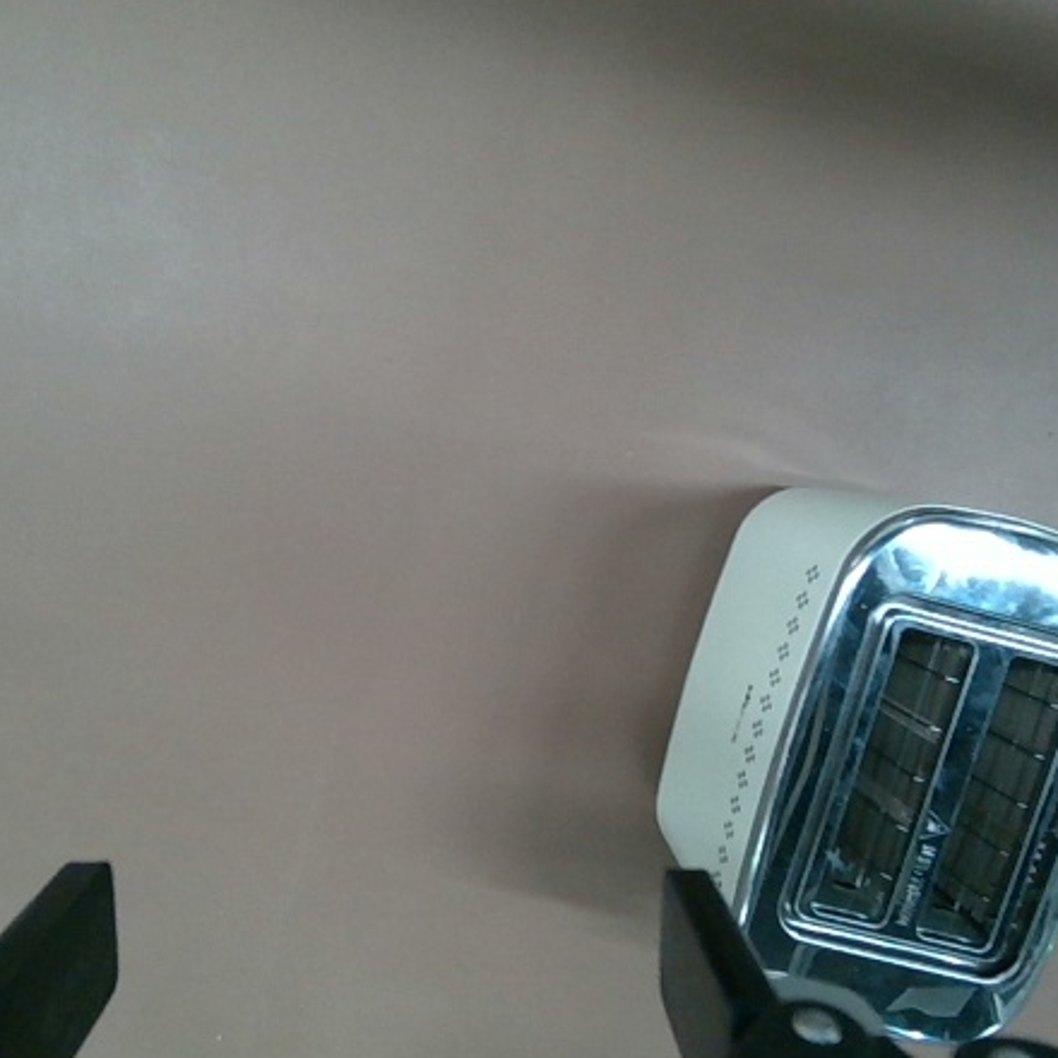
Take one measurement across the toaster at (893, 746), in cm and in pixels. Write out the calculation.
Actual size ≈ 23.0 cm
Edge pixels: (815, 982), (973, 510)
Size in the image = √((973 − 815)² + (982 − 510)²) = 498 px
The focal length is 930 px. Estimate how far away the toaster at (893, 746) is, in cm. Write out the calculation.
Distance = focal length × actual size / size in the image = 930 × 23.0 / 498 = 43.0 cm
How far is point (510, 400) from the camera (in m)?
0.57
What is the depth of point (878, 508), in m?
0.44
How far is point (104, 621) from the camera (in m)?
0.58
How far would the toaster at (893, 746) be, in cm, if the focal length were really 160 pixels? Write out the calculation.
Distance = focal length × actual size / size in the image = 160 × 23.0 / 498 = 7.4 cm
